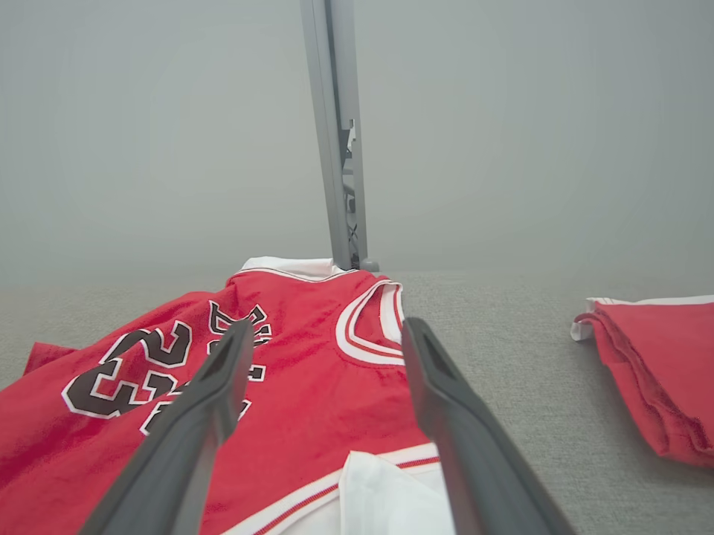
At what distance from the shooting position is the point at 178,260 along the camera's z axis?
743mm

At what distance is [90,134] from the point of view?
24.73 inches

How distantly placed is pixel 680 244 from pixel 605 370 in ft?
1.80

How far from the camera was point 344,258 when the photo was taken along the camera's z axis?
732 mm

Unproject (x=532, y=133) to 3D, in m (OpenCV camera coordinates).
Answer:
(0.275, -0.212, 0.600)

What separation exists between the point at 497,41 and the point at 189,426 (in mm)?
641

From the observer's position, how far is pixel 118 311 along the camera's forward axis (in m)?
0.40

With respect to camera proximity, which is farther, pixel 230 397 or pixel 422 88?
pixel 422 88

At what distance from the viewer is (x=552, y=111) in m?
0.58

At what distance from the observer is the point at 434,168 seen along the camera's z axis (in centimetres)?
64.3

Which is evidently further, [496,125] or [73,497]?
[496,125]

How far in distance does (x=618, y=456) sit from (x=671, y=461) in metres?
0.03

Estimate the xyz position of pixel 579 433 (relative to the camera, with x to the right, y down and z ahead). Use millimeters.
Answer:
(134, 101, 232)

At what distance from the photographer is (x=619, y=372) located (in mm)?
239

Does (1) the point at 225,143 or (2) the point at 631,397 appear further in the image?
(1) the point at 225,143

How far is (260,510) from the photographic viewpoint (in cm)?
18.1

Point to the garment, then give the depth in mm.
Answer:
(264, 387), 266 mm

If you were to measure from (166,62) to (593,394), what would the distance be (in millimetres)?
705
